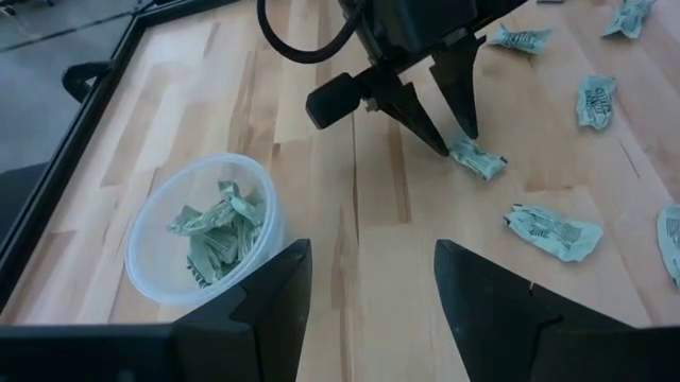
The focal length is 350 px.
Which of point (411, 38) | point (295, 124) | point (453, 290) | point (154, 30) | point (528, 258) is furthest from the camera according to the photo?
point (154, 30)

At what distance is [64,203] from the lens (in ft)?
1.298

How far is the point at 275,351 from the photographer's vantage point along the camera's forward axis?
0.068 meters

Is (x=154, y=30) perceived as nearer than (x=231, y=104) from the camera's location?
No

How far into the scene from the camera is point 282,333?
72 mm

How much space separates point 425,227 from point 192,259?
16.9cm

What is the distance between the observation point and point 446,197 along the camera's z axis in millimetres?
275

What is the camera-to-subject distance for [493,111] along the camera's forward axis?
307 mm

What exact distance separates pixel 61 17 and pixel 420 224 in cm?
396.7

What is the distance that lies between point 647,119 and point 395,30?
21.5 cm

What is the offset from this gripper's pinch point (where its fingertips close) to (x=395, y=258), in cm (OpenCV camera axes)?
(3.0, 2.9, 15.1)

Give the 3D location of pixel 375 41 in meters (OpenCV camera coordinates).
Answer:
(0.024, -0.111, 0.249)

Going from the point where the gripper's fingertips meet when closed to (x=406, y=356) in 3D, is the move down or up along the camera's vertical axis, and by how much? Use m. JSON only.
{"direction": "down", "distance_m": 0.087}

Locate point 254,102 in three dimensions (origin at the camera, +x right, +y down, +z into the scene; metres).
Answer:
(-0.103, -0.107, 0.402)

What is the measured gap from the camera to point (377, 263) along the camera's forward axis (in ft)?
0.857

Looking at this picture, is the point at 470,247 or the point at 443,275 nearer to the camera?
the point at 443,275

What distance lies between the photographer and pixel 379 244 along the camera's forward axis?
0.269m

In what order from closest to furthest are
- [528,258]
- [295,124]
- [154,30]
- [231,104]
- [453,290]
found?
[453,290]
[528,258]
[295,124]
[231,104]
[154,30]

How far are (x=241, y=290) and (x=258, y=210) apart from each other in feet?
0.596

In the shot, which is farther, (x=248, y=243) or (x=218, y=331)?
(x=248, y=243)

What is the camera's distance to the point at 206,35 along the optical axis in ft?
1.681

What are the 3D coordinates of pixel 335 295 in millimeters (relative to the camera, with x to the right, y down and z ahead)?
(-6, 76, 257)

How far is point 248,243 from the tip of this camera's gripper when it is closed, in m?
0.150

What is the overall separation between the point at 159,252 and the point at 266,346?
0.207 meters

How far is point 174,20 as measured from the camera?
566 millimetres

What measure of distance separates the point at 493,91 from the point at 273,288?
31.4 centimetres

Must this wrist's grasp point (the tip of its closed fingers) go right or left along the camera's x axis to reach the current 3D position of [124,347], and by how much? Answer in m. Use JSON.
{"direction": "left", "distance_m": 0.032}
